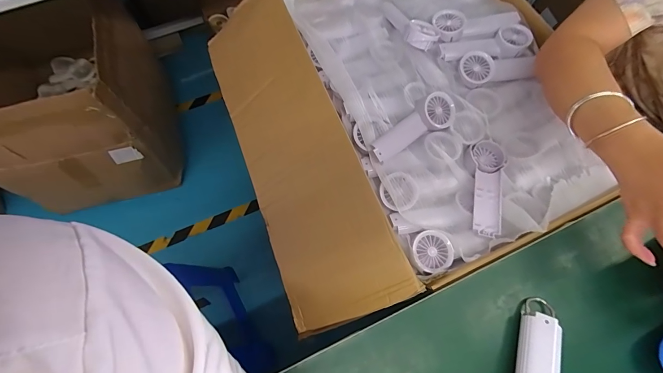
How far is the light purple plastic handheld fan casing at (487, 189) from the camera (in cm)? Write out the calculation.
Opposite edges: (487, 140), (480, 235)
Actual size ≈ 15.6 cm
Size in the image = √((487 − 480)² + (235 − 140)²) = 95 px
Focal length ≈ 330 px
Distance from the camera = focal length × actual size ÷ size in the image = 330 × 15.6 ÷ 95 = 54.2 cm
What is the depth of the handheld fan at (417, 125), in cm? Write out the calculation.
Opposite edges: (370, 147), (453, 103)
Actual size ≈ 16.0 cm
Size in the image = √((453 − 370)² + (147 − 103)²) = 94 px
Distance from the camera = focal length × actual size ÷ size in the image = 330 × 16.0 ÷ 94 = 56.2 cm
